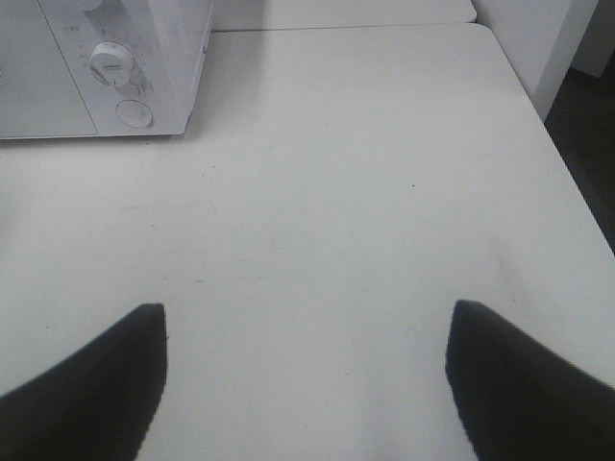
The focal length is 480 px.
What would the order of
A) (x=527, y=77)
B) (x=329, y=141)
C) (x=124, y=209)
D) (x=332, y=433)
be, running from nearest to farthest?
(x=332, y=433) < (x=124, y=209) < (x=329, y=141) < (x=527, y=77)

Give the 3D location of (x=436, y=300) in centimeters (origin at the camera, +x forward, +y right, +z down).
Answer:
(40.0, 10.8, 7.3)

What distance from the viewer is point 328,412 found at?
1.127 ft

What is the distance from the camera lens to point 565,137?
1647 millimetres

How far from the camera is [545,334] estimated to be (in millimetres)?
379

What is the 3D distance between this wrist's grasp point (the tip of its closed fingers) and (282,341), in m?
0.269

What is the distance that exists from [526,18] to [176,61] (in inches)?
16.40

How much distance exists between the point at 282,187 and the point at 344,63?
235mm

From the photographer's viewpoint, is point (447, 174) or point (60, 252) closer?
point (60, 252)

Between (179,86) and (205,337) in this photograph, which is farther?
(179,86)

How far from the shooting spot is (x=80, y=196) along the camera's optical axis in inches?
19.22

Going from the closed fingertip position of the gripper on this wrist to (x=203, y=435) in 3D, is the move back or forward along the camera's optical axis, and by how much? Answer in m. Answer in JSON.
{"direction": "forward", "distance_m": 0.217}

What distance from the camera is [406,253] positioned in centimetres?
43.2

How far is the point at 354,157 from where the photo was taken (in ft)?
1.690

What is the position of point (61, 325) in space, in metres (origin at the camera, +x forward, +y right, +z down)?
(0.396, -0.200, 0.093)

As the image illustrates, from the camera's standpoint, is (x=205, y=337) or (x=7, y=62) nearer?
(x=205, y=337)

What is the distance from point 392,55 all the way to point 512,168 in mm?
238

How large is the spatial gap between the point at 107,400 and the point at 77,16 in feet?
1.384

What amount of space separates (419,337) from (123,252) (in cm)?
27.1

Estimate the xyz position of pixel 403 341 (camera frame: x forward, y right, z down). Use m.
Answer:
(0.377, 0.075, 0.101)

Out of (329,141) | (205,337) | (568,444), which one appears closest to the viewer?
(568,444)

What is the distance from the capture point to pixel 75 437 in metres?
0.074

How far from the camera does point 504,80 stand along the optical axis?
23.76 inches

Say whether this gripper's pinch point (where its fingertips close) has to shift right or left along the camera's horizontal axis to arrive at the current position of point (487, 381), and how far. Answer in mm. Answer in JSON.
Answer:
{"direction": "right", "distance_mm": 37}

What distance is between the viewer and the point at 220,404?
0.351m

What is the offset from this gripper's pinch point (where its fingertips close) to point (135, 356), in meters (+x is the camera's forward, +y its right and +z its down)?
(-0.023, -0.035, -0.002)

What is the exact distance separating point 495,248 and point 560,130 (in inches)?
57.49
